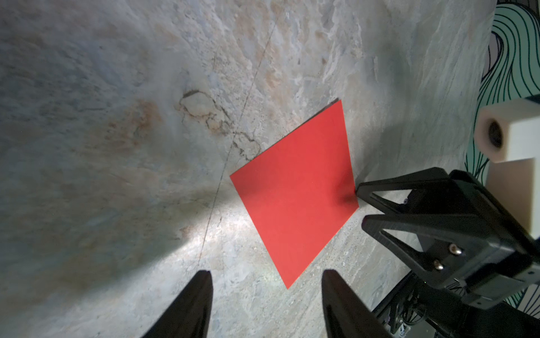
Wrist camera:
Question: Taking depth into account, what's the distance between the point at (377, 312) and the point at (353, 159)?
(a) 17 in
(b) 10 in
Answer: b

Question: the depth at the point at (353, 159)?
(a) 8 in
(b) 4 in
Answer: a

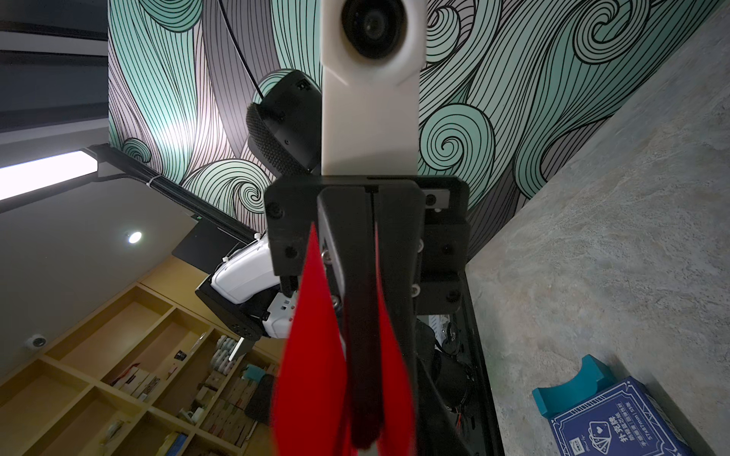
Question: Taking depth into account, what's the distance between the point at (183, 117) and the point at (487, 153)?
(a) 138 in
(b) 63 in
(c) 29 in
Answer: c

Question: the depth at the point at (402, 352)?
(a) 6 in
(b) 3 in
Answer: b

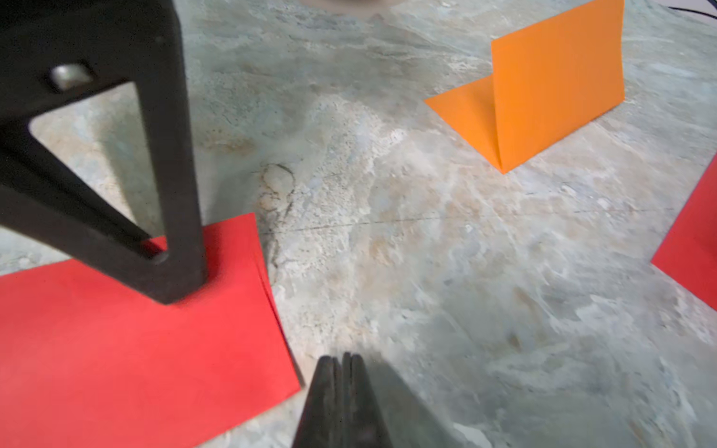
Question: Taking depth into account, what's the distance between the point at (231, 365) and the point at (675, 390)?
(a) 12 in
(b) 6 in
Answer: b

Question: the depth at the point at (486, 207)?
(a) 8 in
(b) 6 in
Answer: b

